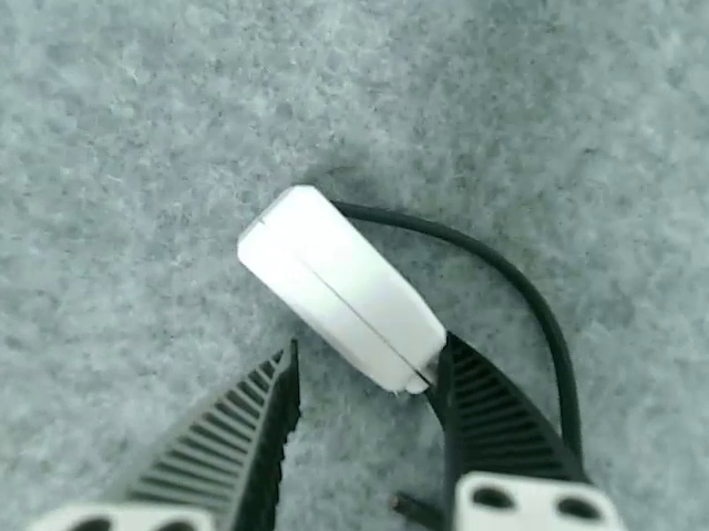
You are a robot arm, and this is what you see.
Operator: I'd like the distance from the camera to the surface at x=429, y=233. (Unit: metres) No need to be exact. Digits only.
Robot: 0.14
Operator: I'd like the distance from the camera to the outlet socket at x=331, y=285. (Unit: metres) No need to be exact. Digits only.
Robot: 0.11
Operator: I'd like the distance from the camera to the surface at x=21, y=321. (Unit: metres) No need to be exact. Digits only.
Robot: 0.14
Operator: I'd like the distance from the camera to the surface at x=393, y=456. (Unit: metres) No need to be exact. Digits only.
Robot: 0.15
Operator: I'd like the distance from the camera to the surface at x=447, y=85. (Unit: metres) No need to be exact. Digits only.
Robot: 0.13
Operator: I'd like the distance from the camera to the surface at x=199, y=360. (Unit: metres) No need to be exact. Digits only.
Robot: 0.14
